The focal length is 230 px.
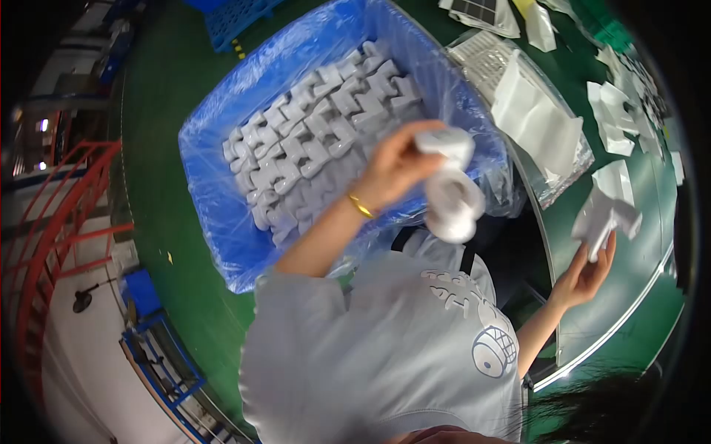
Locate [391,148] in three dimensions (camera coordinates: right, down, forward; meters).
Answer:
(0.055, -0.099, 0.243)

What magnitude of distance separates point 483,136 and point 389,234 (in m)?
0.28

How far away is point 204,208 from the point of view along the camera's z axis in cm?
53.9

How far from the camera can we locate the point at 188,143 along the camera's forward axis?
1.772ft

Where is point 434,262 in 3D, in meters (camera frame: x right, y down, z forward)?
(0.169, 0.050, 0.395)

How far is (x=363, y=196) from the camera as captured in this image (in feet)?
0.86

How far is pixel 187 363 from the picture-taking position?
183.8cm

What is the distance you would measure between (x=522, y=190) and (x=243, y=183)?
0.78 meters

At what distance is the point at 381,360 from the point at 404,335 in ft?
0.12

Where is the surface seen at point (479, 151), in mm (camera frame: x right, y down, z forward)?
(241, -148, 331)

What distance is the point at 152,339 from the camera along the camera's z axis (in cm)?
170.8

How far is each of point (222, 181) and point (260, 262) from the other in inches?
11.60

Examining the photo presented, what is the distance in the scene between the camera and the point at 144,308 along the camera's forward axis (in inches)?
77.36

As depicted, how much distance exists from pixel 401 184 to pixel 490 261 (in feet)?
1.58

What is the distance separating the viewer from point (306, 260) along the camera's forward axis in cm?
31.3

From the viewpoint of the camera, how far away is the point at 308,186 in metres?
0.70

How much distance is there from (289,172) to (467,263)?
54.0 centimetres

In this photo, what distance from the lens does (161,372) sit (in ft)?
5.34
